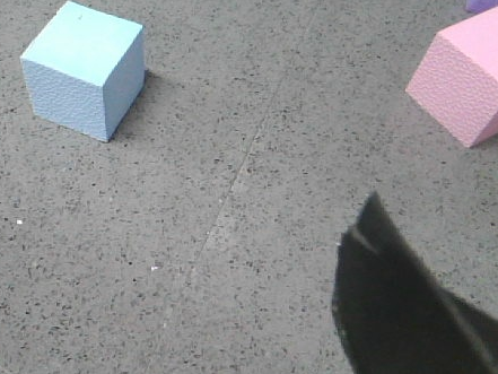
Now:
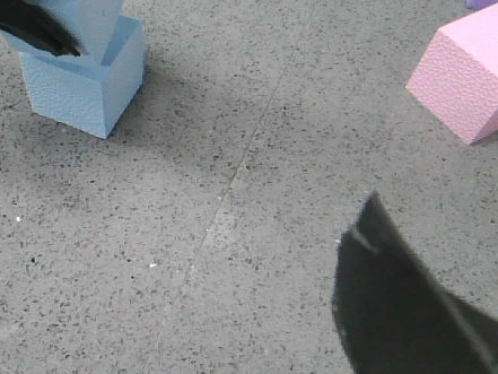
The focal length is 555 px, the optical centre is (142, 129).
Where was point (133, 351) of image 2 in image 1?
[135, 354]
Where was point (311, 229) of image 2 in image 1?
[311, 232]
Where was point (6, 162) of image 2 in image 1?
[7, 165]
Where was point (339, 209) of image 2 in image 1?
[339, 212]
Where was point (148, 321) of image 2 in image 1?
[150, 324]
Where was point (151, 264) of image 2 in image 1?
[153, 267]
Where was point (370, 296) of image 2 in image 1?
on the gripper
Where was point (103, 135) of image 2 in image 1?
[104, 138]
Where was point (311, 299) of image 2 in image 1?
[311, 302]
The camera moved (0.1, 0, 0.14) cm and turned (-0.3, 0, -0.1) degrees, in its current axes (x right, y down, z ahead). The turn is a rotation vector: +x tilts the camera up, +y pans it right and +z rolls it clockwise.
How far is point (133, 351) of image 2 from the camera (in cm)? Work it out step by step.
In image 1: (135, 354)
Lens distortion: small
Without the rotation = (135, 354) rotated by (0.3, 0, 0.1) degrees = (135, 351)
Disparity in x = 135 - 133 = 2 px, too small to triangulate
Depth by eye: about 29.8 cm
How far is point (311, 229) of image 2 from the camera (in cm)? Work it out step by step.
In image 1: (311, 232)
Lens distortion: small
Without the rotation = (311, 232) rotated by (0.3, 0, 0.1) degrees = (311, 229)
Disparity in x = 311 - 311 = 0 px, too small to triangulate
Depth by eye: about 34.2 cm
